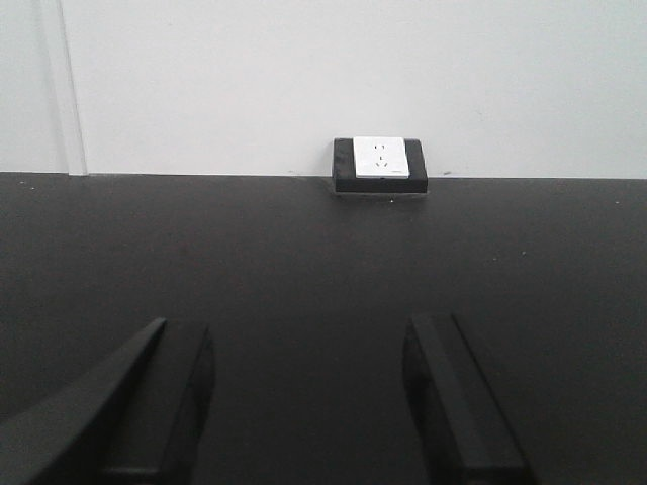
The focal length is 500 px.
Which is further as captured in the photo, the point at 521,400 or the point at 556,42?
the point at 556,42

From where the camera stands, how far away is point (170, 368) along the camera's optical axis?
96mm

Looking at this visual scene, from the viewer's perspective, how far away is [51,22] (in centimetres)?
75.7

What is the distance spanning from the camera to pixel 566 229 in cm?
66.4

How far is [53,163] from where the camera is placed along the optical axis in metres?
0.843

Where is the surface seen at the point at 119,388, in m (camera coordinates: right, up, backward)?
(-0.032, -0.028, -0.085)

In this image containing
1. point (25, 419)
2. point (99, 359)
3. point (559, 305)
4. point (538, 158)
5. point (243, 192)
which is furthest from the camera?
point (538, 158)

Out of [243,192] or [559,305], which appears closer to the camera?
[559,305]

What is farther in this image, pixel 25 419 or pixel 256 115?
pixel 256 115

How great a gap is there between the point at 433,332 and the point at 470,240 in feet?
1.794

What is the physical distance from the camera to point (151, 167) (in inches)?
33.46

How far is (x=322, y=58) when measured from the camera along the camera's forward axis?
0.790m

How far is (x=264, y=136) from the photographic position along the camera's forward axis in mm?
836

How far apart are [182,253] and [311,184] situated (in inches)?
12.01

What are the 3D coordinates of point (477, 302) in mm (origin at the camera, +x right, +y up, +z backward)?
(163, -80, -490)

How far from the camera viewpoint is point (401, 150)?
0.815 metres

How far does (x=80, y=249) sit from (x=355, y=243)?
1.061 feet

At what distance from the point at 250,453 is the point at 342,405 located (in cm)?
7.4

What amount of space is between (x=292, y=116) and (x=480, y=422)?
77.2 cm

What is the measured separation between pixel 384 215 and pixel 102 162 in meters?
0.484

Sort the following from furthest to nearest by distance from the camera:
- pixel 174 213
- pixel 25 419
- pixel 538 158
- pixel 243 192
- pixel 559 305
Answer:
pixel 538 158
pixel 243 192
pixel 174 213
pixel 559 305
pixel 25 419

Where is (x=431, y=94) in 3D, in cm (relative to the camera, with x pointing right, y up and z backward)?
(19.7, 20.8, -81.6)

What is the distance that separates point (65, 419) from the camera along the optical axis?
0.244 ft
